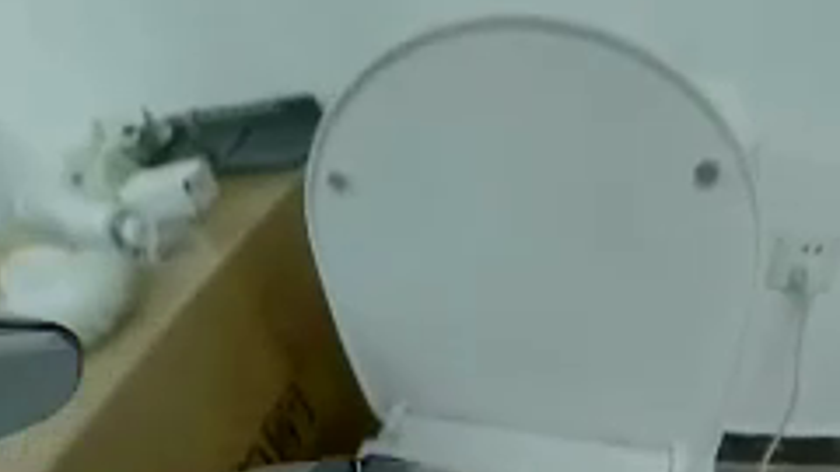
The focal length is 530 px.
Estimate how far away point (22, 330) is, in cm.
15.5
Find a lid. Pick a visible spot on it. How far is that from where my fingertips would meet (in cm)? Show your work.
Where the fingertips would meet: pixel (332, 432), depth ≈ 10.7 cm
Lid: pixel (540, 222), depth ≈ 39.4 cm
Forward = object depth - fingertip depth = 39.4 - 10.7 = 28.7 cm
Right of the fingertips ≈ 14.2 cm
Down from the fingertips ≈ -2.4 cm
Distance = √(forward² + right² + down²) = √(28.7² + 14.2² + (-2.4)²) = 32.1 cm
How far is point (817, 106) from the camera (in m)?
0.467
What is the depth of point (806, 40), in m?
0.440
